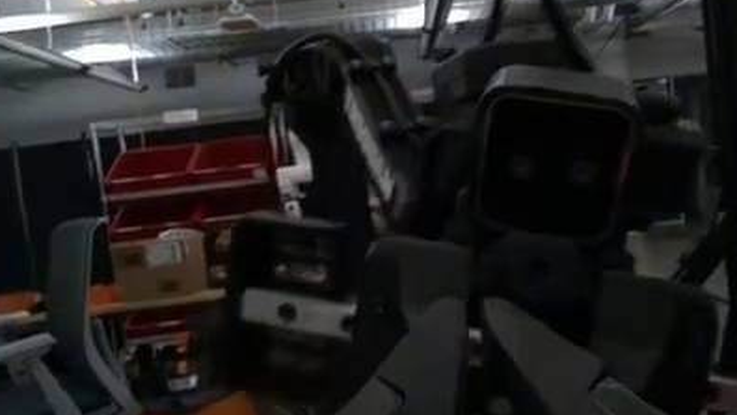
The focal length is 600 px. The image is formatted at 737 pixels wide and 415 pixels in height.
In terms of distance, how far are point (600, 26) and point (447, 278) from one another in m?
5.391

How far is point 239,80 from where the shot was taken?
5.025 meters

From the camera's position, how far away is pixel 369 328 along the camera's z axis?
0.171 meters

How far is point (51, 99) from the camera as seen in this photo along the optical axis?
5.002 m

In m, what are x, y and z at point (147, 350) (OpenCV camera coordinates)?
(-0.877, 0.577, 2.492)

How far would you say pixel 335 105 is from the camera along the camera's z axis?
1.407 ft

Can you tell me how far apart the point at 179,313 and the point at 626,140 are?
106.91 inches

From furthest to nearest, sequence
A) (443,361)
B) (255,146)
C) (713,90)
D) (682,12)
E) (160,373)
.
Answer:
(682,12), (255,146), (160,373), (713,90), (443,361)

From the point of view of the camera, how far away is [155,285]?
2551 millimetres

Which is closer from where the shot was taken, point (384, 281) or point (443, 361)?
point (443, 361)

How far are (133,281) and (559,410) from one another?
2668 millimetres

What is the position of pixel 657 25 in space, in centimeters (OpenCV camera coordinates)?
(243.6, -153.8, 488.3)

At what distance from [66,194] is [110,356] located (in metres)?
2.167

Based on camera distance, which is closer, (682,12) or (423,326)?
(423,326)

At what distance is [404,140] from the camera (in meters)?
0.373

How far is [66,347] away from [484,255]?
6.971 ft

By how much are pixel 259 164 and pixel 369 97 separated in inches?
130.93

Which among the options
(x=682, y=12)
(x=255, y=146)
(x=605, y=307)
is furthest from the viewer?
(x=682, y=12)

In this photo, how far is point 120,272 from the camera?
8.299ft

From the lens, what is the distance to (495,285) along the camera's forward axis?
17.9 centimetres

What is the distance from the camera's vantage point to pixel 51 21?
4.552 meters

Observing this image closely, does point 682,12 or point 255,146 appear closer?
point 255,146

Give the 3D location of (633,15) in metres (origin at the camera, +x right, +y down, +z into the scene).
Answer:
(2.204, -1.594, 4.841)
